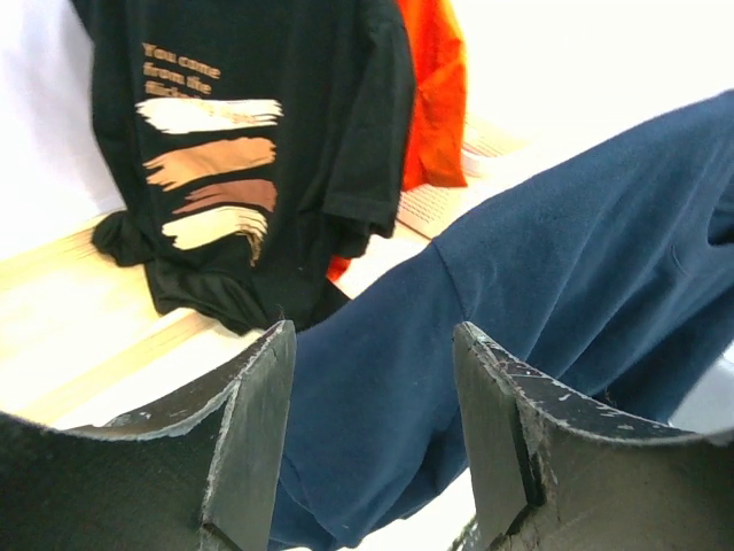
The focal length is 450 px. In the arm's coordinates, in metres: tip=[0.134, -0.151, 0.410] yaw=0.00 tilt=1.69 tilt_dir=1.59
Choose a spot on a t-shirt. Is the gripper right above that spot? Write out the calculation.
T-shirt: pixel (250, 119)
Where the gripper would land: below the image
Error right in the image ≈ -0.130 m
Error up in the image ≈ 0.389 m
Image right, in the arm's axes = (cos(yaw), sin(yaw)) = (cos(0.00), sin(0.00)) = (1.000, 0.000)
Image up, in the arm's axes = (-sin(yaw), cos(yaw)) = (0.000, 1.000)
Move = error right × image right + error up × image up = -0.130 × (1.000, 0.000) + 0.389 × (0.000, 1.000) = (-0.130, 0.389) m
Goal = tip + move = (0.134, -0.151) + (-0.130, 0.389) = (0.004, 0.238) m
Length of the move = √((-0.130)² + 0.389²) = 0.410 m
Lined up (within 0.02 m)? 0.410 ≥ 0.02, so no
